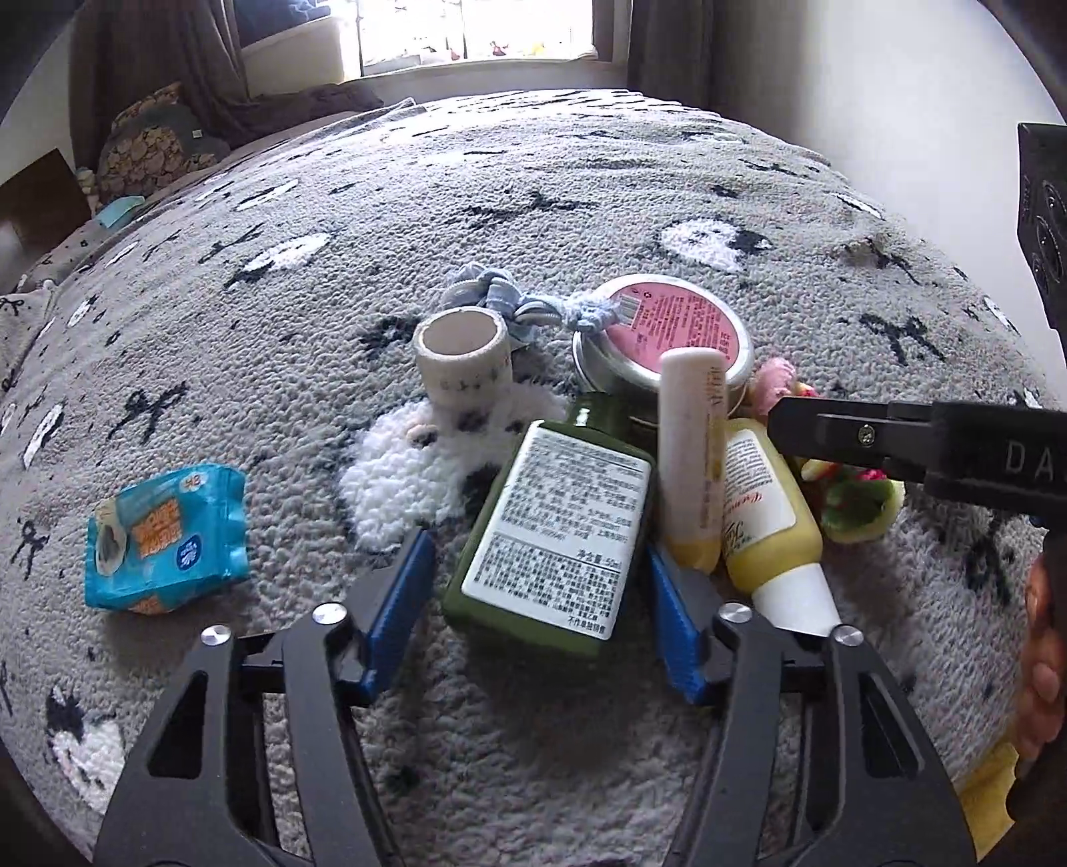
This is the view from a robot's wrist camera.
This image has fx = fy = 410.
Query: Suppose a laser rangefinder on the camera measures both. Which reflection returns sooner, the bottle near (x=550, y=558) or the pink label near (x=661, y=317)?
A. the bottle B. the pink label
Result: A. the bottle
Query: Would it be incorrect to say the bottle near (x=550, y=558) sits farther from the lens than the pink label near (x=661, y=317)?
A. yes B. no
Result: A. yes
